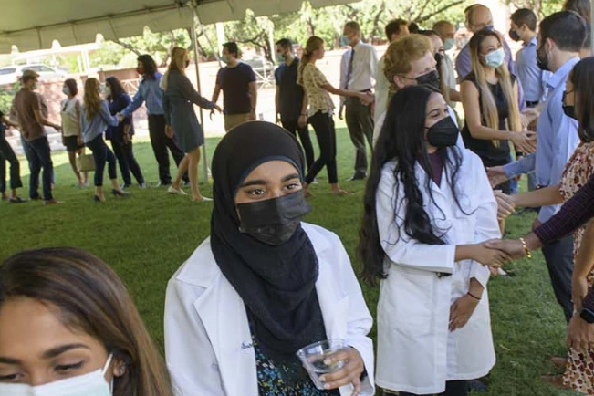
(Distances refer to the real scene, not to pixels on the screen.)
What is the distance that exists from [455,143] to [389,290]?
2.47ft

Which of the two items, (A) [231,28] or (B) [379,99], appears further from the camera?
(A) [231,28]

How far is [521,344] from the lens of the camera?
475 cm

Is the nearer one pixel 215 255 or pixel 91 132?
pixel 215 255

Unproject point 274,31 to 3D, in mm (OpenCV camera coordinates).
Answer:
(-1350, -9511, 38095)

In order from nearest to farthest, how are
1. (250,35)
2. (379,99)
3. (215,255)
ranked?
1. (215,255)
2. (379,99)
3. (250,35)

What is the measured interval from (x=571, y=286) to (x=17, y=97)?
377 inches

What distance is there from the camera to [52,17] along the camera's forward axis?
34.7 ft

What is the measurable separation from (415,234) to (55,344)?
189cm

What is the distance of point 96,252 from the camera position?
7.70 m

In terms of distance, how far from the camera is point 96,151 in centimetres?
1109

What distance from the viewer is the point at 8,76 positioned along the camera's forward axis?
3697 centimetres

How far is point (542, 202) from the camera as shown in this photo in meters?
3.67

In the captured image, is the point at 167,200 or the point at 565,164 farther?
the point at 167,200

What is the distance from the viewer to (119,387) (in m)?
1.57

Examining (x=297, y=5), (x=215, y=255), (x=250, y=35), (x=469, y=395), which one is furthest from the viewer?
(x=250, y=35)

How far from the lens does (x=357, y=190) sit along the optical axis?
9791mm

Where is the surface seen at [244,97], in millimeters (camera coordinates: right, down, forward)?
(-816, -1531, 10070)

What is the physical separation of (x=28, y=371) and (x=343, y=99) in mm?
9669

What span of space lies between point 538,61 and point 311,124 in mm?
4996

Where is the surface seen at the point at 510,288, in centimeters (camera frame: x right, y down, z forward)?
(184, 79, 578)

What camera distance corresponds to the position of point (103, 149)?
36.8ft

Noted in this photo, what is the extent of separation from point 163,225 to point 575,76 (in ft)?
20.6
